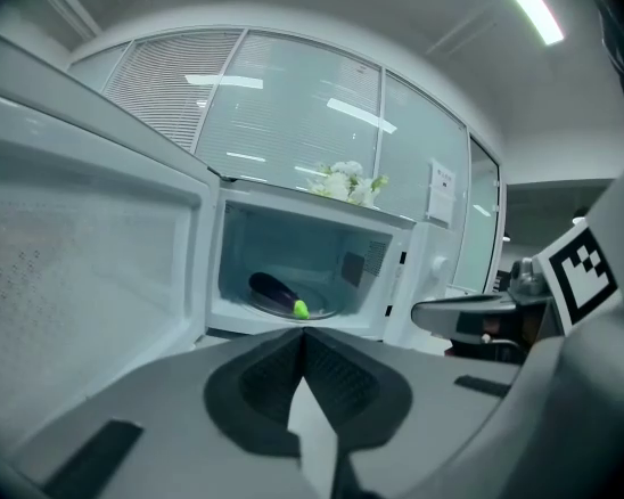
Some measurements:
| the point at x=261, y=275 range from camera | 0.348 metres. |
| additional distance the point at x=356, y=238 beyond the point at x=419, y=319 | 0.277 metres. |
| distant one of the point at x=181, y=344, the point at x=269, y=172 | The point at x=269, y=172. |
| the point at x=304, y=284/the point at x=436, y=187 closer to camera | The point at x=304, y=284. |
